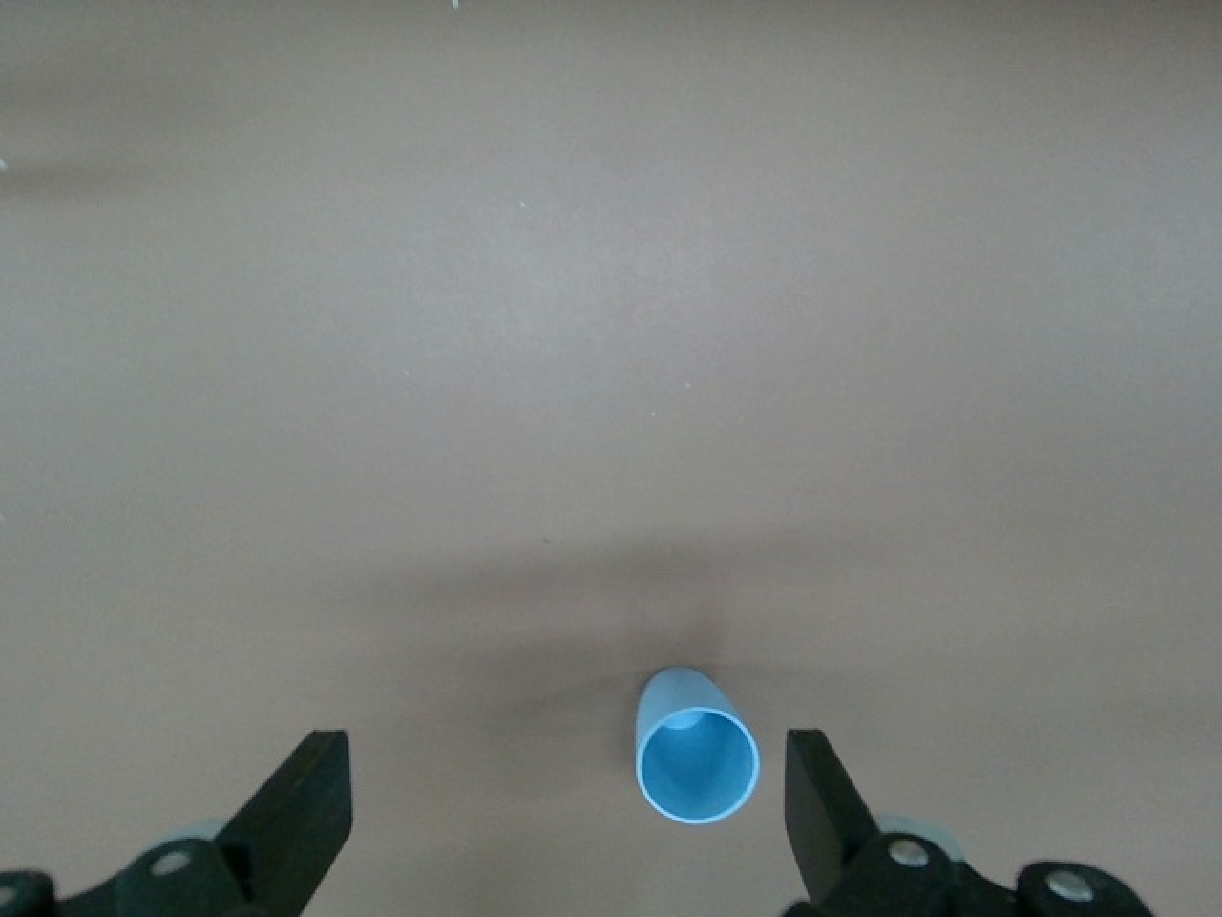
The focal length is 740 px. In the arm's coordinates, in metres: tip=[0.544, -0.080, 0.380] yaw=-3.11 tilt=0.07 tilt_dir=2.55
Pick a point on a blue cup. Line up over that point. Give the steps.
Blue cup: pixel (697, 755)
Where the gripper would land: (573, 485)
Offset right in the picture: about 0.086 m
Offset up in the picture: about -0.195 m
Picture right, in the arm's axes = (cos(yaw), sin(yaw)) = (cos(-3.11), sin(-3.11)) = (-1.000, -0.032)
Picture up, in the arm's axes = (-sin(yaw), cos(yaw)) = (0.032, -1.000)
Move = offset right * picture right + offset up * picture up = 0.086 * (-1.000, -0.032) + (-0.195) * (0.032, -1.000) = (-0.092, 0.192) m
Target = tip + move = (0.544, -0.080) + (-0.092, 0.192) = (0.452, 0.112) m
Distance to move = sqrt((-0.092)^2 + 0.192^2) = 0.213 m
Lined up already (within 0.02 m)? 0.213 >= 0.02, so no
